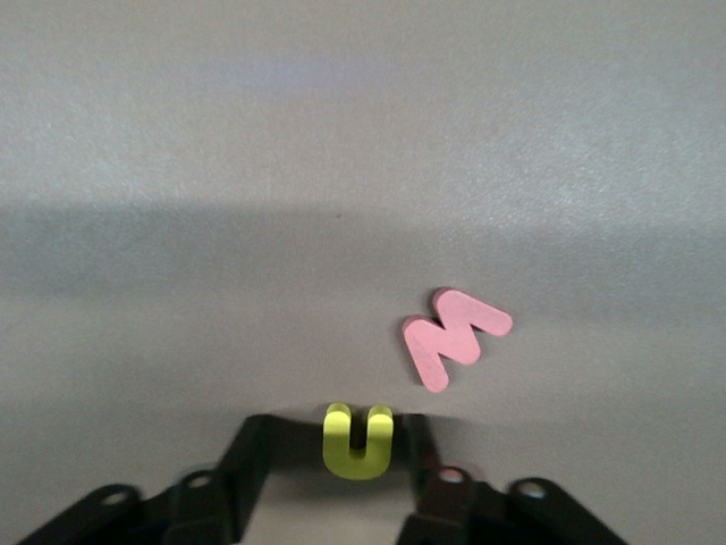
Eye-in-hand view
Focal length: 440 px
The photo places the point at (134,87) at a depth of 14.1 cm.
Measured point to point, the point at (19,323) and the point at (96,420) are 4.3 cm apart.
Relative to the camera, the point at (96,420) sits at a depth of 15.5 cm.
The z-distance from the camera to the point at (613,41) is 13.8 cm.
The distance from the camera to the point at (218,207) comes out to 14.6 cm.
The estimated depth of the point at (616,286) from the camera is 14.8 cm.
